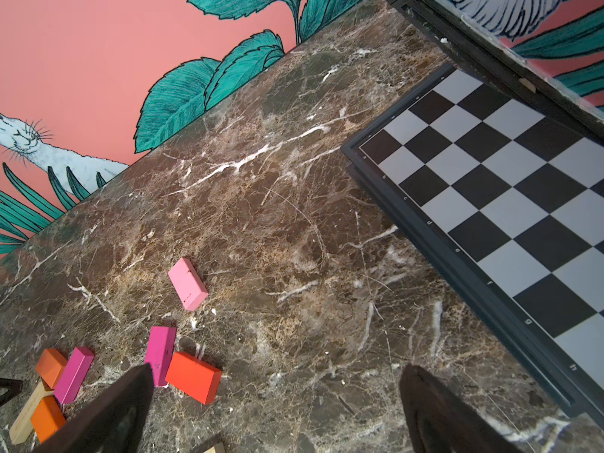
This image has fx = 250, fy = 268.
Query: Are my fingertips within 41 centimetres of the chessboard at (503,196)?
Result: Yes.
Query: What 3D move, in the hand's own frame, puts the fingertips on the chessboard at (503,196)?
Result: 17.0 centimetres to the right; 2.6 centimetres up; 12.0 centimetres forward.
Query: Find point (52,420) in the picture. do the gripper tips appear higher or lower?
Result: Higher.
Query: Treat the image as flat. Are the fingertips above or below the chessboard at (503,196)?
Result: Below.
